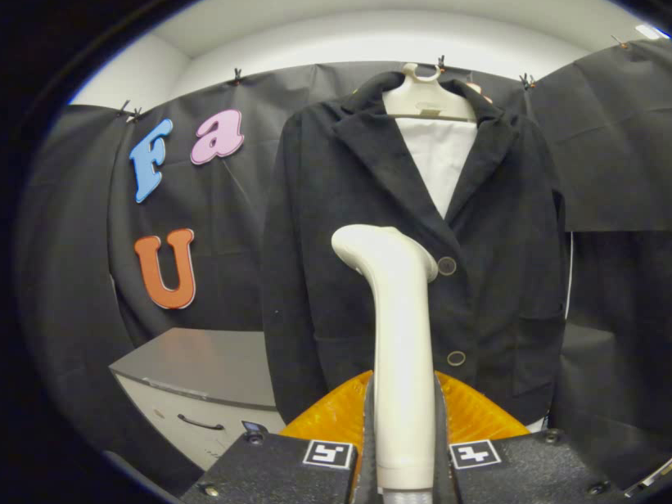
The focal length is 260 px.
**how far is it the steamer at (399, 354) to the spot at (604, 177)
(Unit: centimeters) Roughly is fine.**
About 83 centimeters.

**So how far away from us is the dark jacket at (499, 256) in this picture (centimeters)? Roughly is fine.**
27 centimeters from the camera.

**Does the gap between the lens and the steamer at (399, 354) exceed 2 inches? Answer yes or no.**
yes

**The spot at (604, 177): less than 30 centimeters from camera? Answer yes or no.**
no

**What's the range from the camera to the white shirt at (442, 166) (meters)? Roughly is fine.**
It's roughly 0.29 meters from the lens.

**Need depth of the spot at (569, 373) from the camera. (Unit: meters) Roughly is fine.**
The spot at (569, 373) sits about 0.58 meters away.

